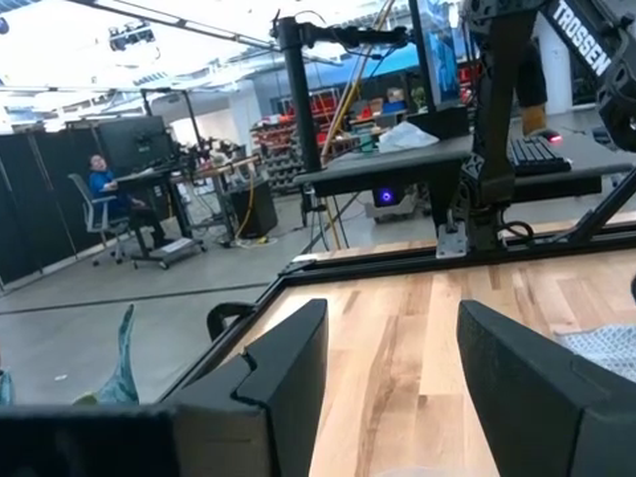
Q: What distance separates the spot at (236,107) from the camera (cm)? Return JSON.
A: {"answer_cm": 516.4}
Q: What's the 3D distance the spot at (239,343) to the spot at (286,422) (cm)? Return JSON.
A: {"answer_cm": 56.7}
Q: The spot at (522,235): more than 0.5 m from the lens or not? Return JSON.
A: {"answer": true}
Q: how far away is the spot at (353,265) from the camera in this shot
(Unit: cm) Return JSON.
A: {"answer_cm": 76.4}
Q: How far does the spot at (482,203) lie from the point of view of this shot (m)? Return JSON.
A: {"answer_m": 0.637}
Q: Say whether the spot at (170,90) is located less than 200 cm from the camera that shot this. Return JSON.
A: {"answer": false}
